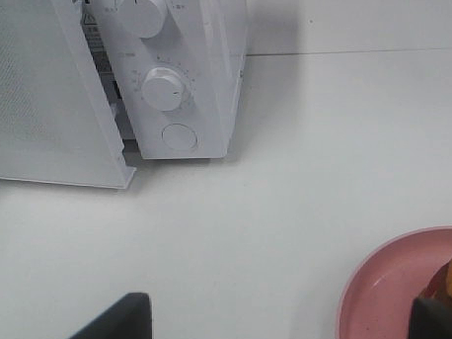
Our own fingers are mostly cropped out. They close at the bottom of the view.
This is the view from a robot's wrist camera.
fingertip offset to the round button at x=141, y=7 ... 10.6 cm left, then 7.5 cm up, then 32.3 cm forward
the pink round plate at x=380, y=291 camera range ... 39.5 cm
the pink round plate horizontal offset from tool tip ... 8.2 cm right
